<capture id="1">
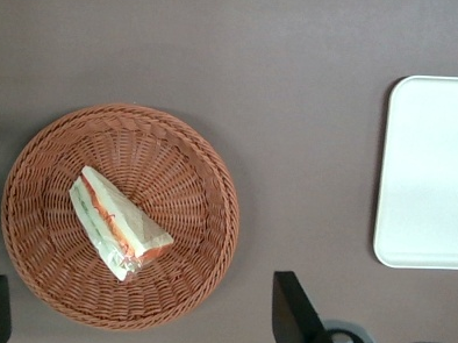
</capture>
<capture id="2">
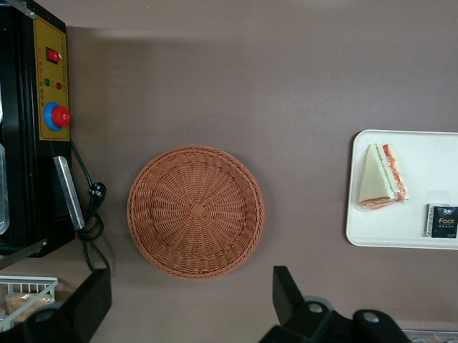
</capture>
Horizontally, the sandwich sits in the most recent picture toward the right.
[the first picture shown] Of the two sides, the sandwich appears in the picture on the left.
